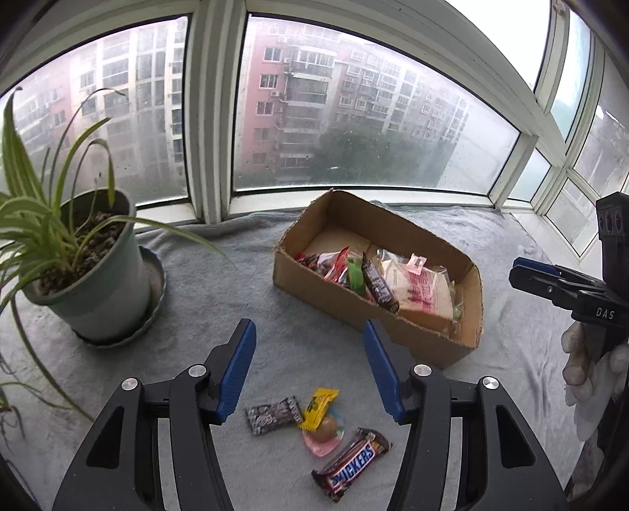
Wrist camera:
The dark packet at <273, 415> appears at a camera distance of 18.4 centimeters.
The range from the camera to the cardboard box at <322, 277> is 23.3 centimeters.
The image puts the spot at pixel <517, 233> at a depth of 59.0 centimeters.
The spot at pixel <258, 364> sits 22.2 centimeters from the camera.
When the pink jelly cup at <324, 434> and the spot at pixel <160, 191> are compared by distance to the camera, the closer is the pink jelly cup at <324, 434>.
